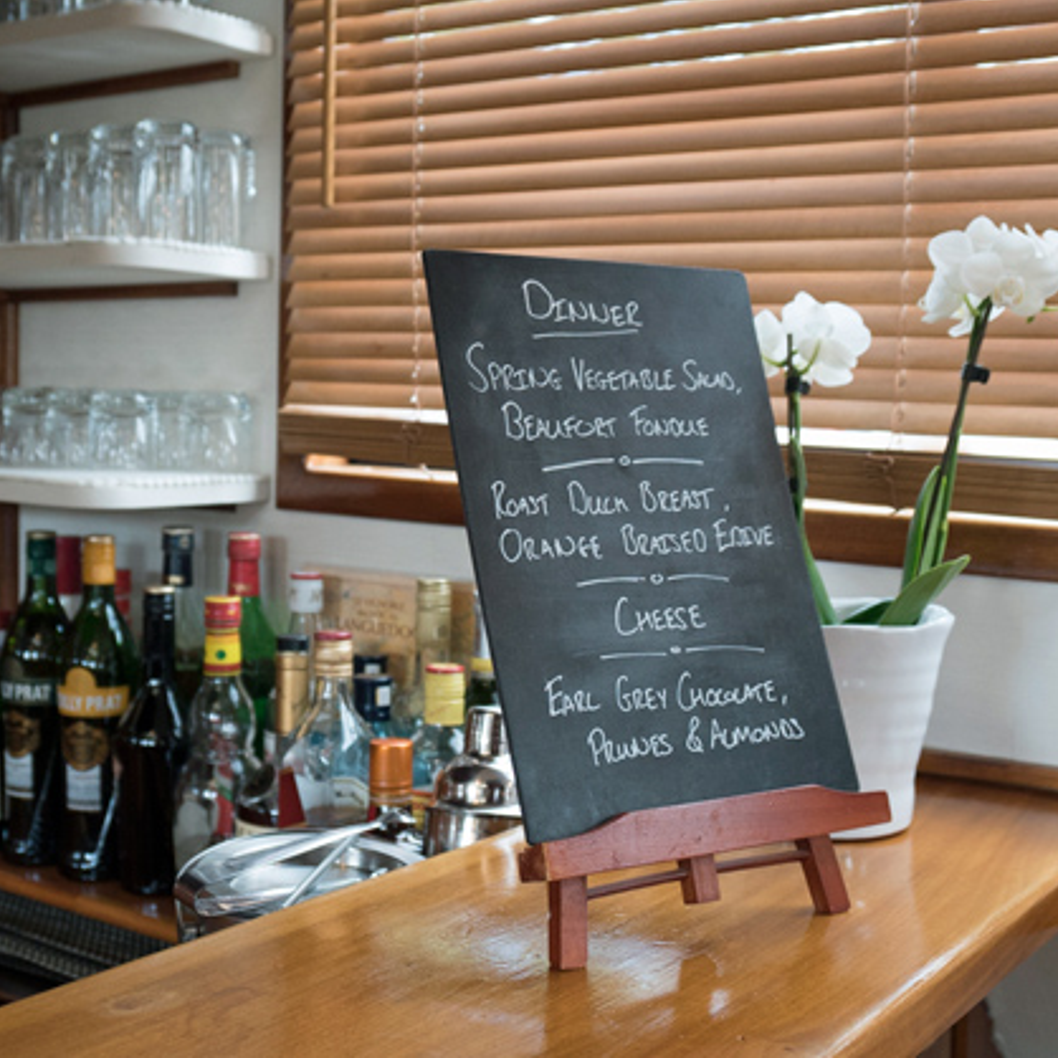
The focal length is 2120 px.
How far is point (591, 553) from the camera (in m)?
1.237
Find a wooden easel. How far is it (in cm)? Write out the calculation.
Pixel: (697, 854)
Opposite edges: (522, 882), (889, 811)
Span in pixels = √((889 − 522)² + (882 − 811)²) = 374 px
Physical span ≈ 21.5 cm
Depth = focal length × physical span ÷ span in pixels = 2120 × 21.5 ÷ 374 = 121.9 cm
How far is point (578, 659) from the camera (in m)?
1.217
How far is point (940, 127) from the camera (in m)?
1.602
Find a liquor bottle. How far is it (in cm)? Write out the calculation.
Pixel: (92, 717)
Opposite edges: (84, 882), (102, 537)
Span in pixels = √((102 − 84)² + (882 − 537)²) = 345 px
Physical span ≈ 29.8 cm
Depth = focal length × physical span ÷ span in pixels = 2120 × 29.8 ÷ 345 = 183.1 cm
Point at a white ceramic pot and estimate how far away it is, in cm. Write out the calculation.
Pixel: (887, 704)
Opposite edges: (866, 601), (882, 836)
Span in pixels = √((882 − 866)² + (836 − 601)²) = 236 px
Physical span ≈ 16.0 cm
Depth = focal length × physical span ÷ span in pixels = 2120 × 16.0 ÷ 236 = 143.7 cm
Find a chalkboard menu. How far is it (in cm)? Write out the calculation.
Pixel: (631, 535)
Opposite edges: (555, 261), (702, 798)
Span in pixels = √((702 − 555)² + (798 − 261)²) = 557 px
Physical span ≈ 32.8 cm
Depth = focal length × physical span ÷ span in pixels = 2120 × 32.8 ÷ 557 = 124.8 cm
